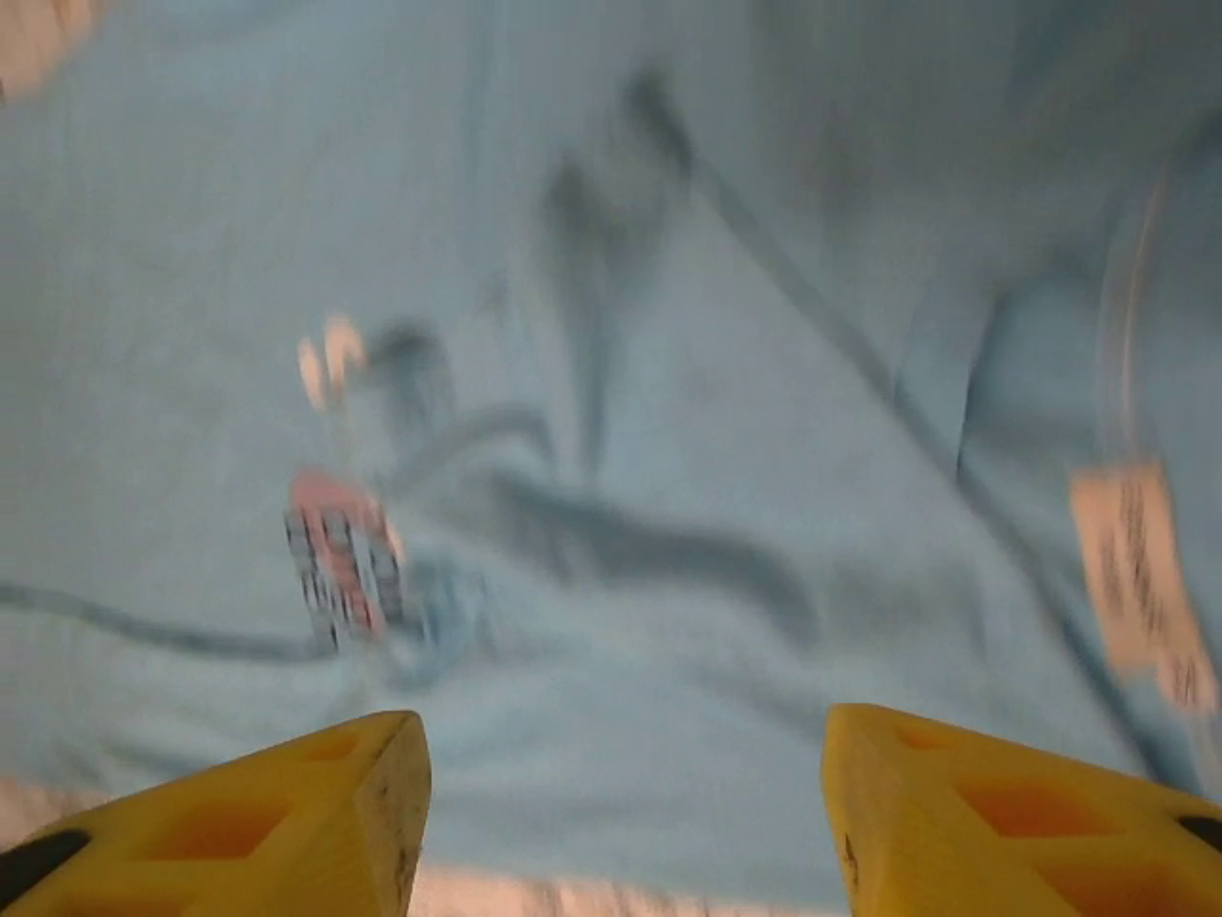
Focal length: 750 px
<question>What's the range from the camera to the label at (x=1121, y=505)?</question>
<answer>Roughly 15.2 centimetres from the viewpoint.</answer>
